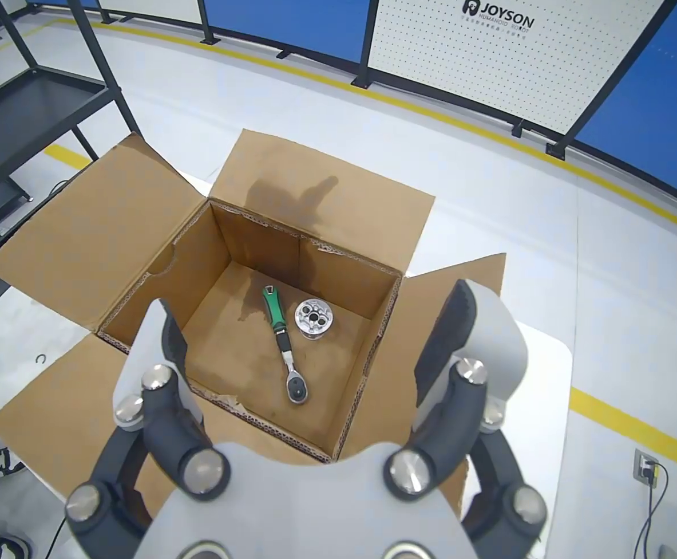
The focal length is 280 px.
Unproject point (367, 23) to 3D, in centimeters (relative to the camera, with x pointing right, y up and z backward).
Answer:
(19.7, 171.6, -172.7)

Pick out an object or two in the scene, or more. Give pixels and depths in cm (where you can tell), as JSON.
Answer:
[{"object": "green-handled ratchet wrench", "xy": [281, 345], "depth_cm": 43.2}, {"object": "small metal ring", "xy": [40, 359]}]

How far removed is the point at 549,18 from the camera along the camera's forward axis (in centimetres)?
137.4

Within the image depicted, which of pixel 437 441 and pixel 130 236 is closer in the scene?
pixel 437 441

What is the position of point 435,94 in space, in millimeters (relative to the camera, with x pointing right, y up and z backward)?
(708, 1334, -1960)

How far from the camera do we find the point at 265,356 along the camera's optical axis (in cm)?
43.8

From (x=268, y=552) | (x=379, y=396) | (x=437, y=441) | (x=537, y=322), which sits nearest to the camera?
(x=268, y=552)

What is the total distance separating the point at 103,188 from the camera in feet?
0.963

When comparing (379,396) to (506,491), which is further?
(379,396)

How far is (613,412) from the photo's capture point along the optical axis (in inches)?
44.55

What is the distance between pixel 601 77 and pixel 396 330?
7.359 feet

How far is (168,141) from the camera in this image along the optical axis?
154.2 cm

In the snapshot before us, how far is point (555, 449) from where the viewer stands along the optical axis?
428 millimetres

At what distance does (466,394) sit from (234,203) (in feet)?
1.249

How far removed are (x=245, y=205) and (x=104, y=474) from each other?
35.5 cm

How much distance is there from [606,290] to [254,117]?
88.67 inches

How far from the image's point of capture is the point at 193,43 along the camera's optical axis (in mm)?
2174

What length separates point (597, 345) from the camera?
1266 millimetres
